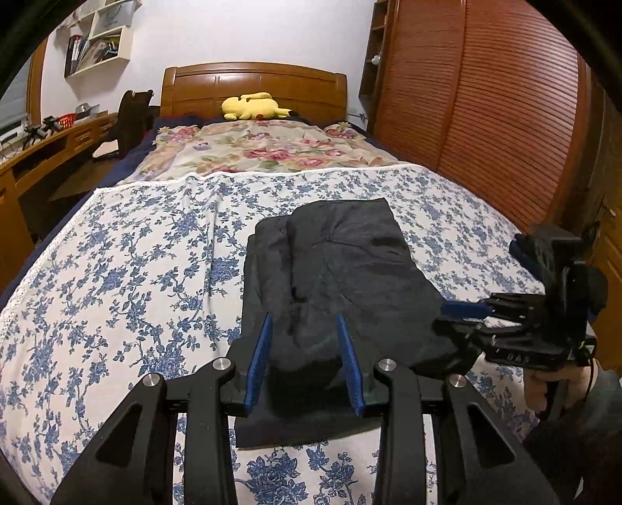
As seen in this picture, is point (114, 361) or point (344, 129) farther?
point (344, 129)

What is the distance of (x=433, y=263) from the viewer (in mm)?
396

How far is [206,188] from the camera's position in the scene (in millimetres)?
504

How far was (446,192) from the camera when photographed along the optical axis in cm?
62.9

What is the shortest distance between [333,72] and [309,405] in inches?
73.57

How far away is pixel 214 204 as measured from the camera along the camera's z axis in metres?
0.42

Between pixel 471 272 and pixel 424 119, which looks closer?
pixel 471 272

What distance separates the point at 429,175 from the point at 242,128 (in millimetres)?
935

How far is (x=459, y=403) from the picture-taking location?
5.6 cm

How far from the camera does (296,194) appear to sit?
0.54m

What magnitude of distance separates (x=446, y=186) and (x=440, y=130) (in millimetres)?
429

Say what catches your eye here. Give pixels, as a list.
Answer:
- black garment (342, 267)

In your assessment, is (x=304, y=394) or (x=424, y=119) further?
(x=424, y=119)

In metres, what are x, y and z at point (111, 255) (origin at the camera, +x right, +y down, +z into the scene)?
(-0.315, -0.012, 0.299)

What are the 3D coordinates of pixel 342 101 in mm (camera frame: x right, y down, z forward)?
(269, -1148, 1429)

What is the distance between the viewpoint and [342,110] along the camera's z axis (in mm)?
1457

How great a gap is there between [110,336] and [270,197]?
41.4cm

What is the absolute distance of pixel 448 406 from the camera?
0.189 ft
